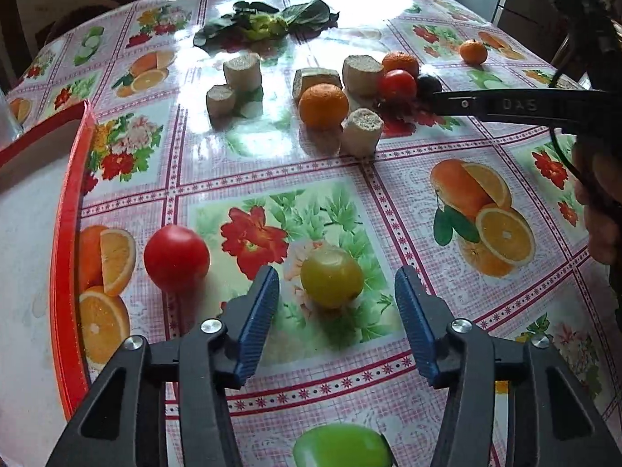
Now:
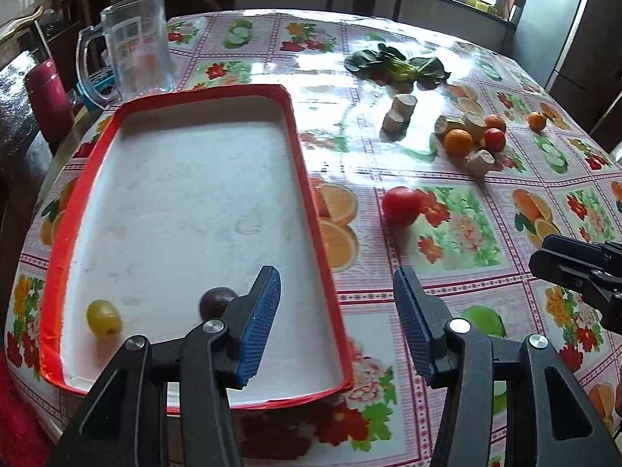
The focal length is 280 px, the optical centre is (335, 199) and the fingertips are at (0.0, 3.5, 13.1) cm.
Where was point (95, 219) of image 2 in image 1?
out of view
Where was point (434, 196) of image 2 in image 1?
[263, 214]
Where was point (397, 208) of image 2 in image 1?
[166, 262]
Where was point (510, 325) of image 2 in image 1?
[405, 445]
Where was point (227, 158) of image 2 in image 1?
[34, 215]
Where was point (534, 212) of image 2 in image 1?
[475, 199]
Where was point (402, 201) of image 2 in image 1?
[171, 250]
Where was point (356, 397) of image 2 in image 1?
out of view
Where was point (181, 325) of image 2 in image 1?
out of view
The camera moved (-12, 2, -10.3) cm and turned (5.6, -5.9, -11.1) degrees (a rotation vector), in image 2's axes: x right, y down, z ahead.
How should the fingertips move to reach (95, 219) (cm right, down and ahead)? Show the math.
In image 1: out of view, so can't triangulate
Depth by eye ≈ 17.8 cm
Right of the camera ≈ -21.1 cm
Down from the camera ≈ 1.7 cm
Offset = (right, down, depth) − fingertips = (-21.1, 1.7, 17.8) − (0.0, 3.5, 13.1) = (-21.1, -1.8, 4.7) cm
Would the fingertips close on that exact spot? no
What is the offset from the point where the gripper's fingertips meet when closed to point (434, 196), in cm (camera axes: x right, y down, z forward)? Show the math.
In image 1: (263, 214)
Lens distortion: small
Without the rotation = (263, 214) rotated by (-5.6, 5.9, 11.1) degrees = (288, 230)
Disparity in x = 288 − 434 = -146 px
Pixels from centre = 288 − 335 = -47 px
Depth = (focal length × move right − pixels from centre × move ahead) / disparity = (280 × (-12) − (-47) × (-10.3)) / (-146) = (-3360 − 484.1) / (-146) = -3844.1 / (-146) = 26.3 cm
Right of the camera ≈ 9.8 cm
Down from the camera ≈ -0.4 cm
Offset = (right, down, depth) − fingertips = (9.8, -0.4, 26.3) − (0.0, 3.5, 13.1) = (9.8, -3.9, 13.2) cm
Would the fingertips close on that exact spot? no
